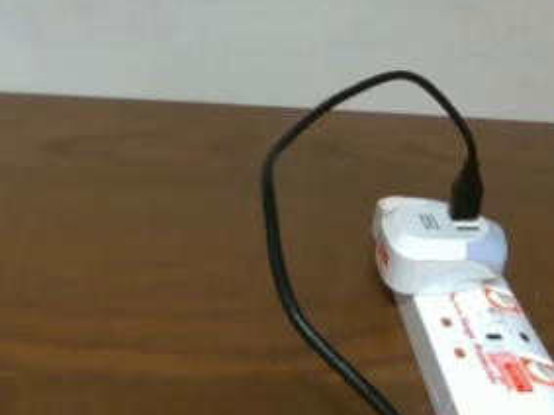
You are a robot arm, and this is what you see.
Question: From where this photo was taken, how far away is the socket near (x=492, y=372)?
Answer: 29.8 cm.

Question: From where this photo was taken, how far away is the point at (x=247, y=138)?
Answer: 55.9 cm.

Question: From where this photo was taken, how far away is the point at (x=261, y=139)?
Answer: 55.7 cm.

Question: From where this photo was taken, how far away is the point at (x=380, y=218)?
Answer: 36.8 cm.

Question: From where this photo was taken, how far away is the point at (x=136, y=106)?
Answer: 59.8 cm.

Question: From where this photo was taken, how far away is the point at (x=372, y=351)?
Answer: 34.3 cm.

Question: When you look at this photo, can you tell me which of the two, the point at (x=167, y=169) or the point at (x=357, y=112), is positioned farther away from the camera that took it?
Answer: The point at (x=357, y=112).

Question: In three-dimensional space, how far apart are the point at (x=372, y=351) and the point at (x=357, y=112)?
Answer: 33.2 cm.

